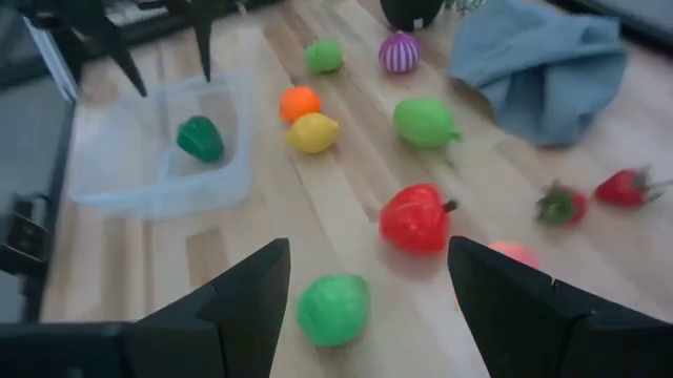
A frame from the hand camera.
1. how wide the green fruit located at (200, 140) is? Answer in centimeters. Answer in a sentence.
My estimate is 5.3 cm.
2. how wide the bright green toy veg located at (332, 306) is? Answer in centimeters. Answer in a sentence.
My estimate is 5.3 cm.
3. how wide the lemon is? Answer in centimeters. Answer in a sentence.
My estimate is 4.6 cm.
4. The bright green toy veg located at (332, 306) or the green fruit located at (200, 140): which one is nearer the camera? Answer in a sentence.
The bright green toy veg is closer to the camera.
